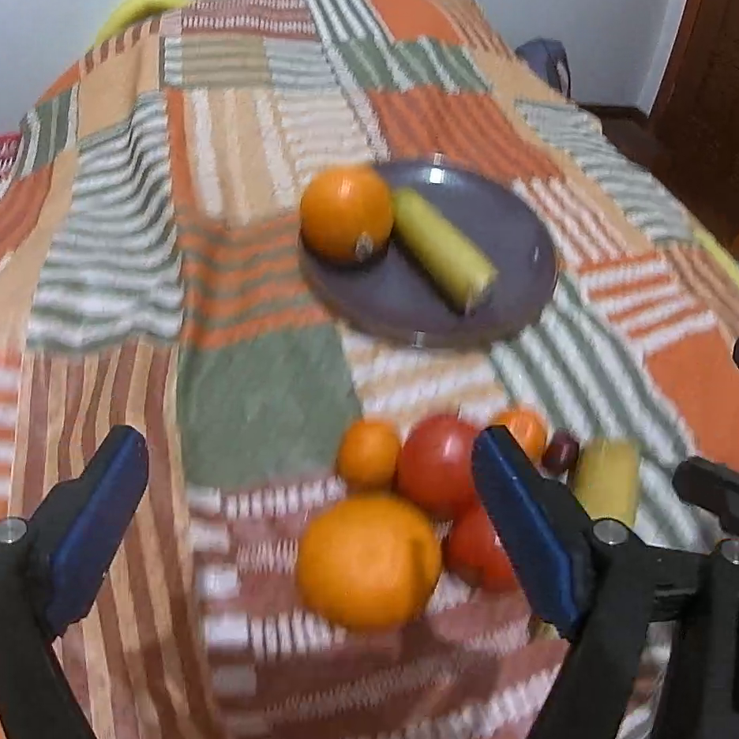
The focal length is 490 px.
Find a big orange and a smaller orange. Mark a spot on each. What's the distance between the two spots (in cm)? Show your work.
Big orange: at (347, 215), depth ~ 31.4 cm
Smaller orange: at (523, 422), depth ~ 23.4 cm
Difference in the image plane ~ 14.9 cm
Depth difference = 31.4 - 23.4 = 8.0 cm
Straight-line distance = sqrt(difference in the image plane**2 + depth difference**2) = sqrt(14.9**2 + 8.0**2) = 16.9 cm
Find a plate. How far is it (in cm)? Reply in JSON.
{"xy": [387, 297], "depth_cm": 32.9}
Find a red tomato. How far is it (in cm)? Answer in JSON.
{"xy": [435, 461], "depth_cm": 20.4}
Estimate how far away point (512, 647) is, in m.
0.168
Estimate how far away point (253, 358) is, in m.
0.301
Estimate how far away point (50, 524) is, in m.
0.072
